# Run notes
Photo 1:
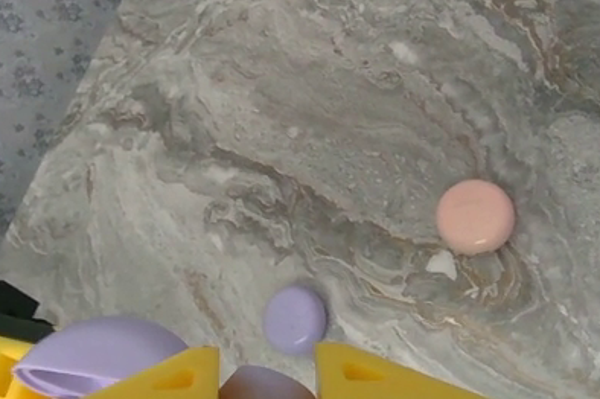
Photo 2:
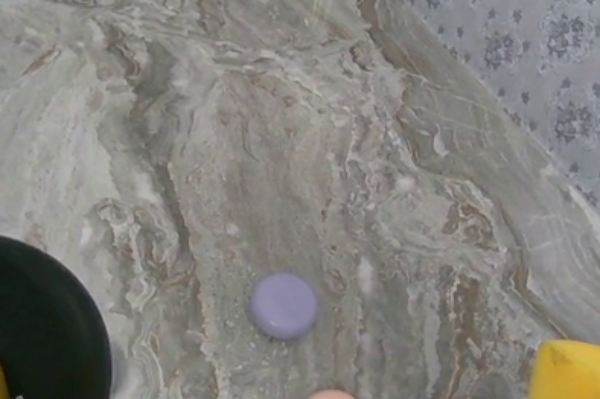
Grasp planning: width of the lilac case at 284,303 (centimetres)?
~4.9 cm

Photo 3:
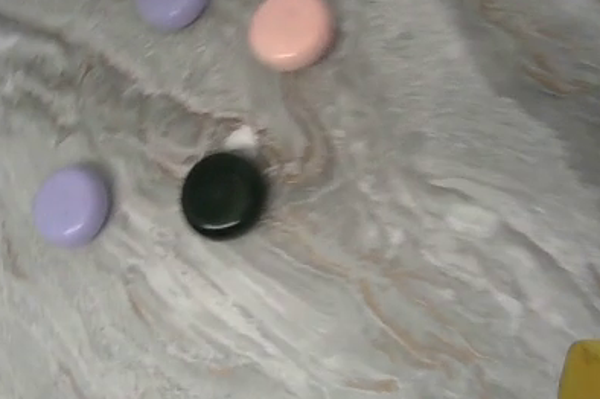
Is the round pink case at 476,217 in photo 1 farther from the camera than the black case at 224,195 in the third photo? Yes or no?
yes

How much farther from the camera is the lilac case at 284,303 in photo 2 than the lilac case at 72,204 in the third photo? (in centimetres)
7.8 cm

